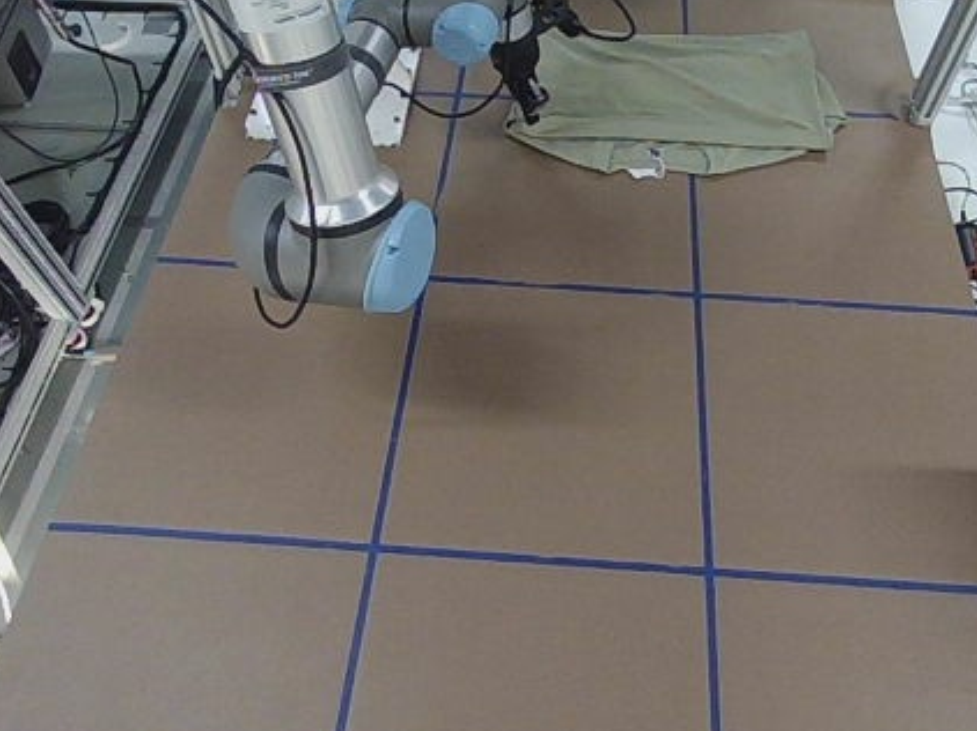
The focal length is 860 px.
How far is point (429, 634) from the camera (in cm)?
96.0
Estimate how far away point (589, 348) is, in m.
1.178
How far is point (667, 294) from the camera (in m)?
1.236
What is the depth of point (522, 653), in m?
0.952
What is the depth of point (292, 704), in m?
0.919
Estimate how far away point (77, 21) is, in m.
2.770
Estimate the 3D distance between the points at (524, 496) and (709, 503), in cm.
22.9
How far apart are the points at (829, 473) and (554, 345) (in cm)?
39.4
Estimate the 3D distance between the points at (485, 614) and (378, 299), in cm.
39.0
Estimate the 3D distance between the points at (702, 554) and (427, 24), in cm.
74.1
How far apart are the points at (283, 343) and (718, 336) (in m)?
0.605
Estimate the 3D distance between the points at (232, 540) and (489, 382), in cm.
37.0
